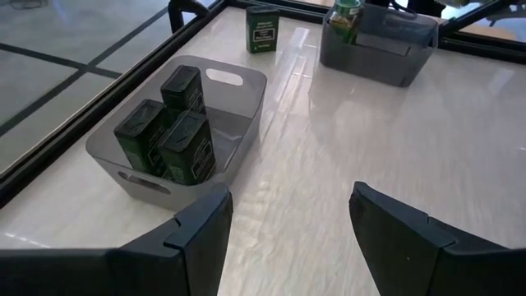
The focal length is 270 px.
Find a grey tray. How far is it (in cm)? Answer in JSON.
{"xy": [233, 101], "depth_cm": 39.5}
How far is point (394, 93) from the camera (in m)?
0.480
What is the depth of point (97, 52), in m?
2.099
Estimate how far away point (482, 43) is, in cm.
59.4
